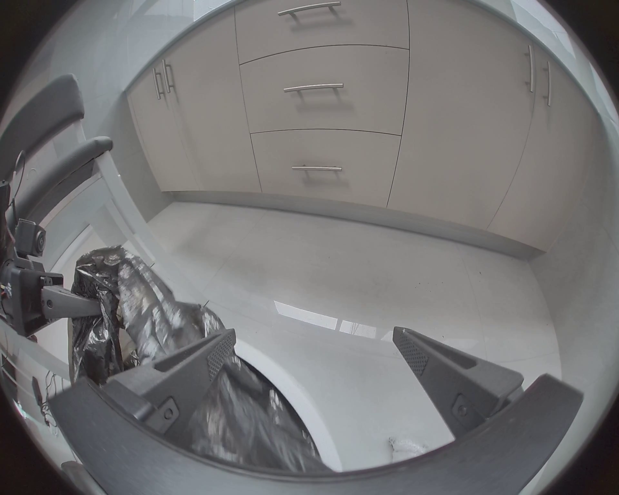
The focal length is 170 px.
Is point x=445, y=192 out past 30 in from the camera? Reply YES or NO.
NO.
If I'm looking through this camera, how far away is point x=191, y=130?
48.2 cm.
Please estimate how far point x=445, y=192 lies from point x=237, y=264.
67.3 cm.
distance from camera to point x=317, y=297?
41.7 cm.
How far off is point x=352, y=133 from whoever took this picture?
38.2 cm.
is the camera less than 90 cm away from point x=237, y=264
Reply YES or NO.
YES.
